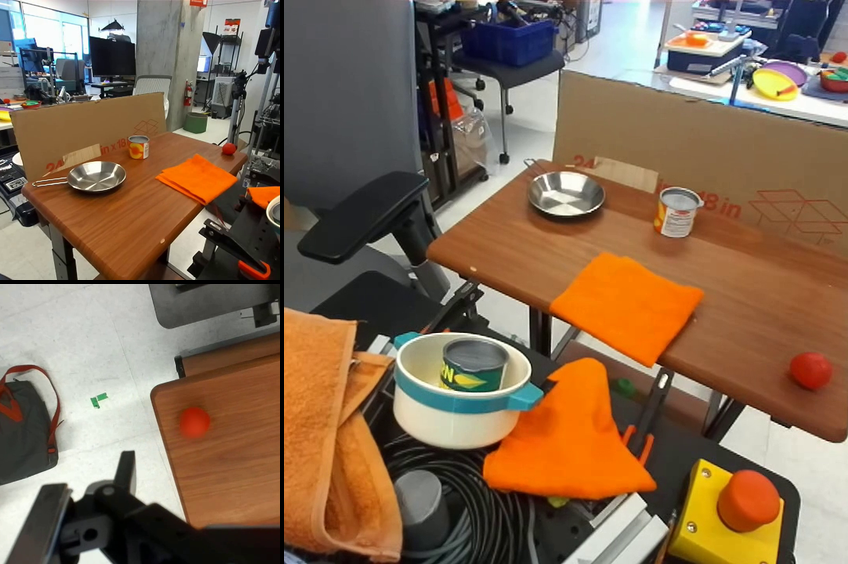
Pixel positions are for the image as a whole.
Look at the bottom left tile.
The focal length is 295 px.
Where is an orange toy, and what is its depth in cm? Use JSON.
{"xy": [194, 422], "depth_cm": 39.7}
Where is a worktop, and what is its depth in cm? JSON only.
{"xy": [244, 452], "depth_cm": 45.0}
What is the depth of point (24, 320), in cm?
106.0
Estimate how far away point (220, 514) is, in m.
0.492
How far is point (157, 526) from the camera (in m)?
0.088
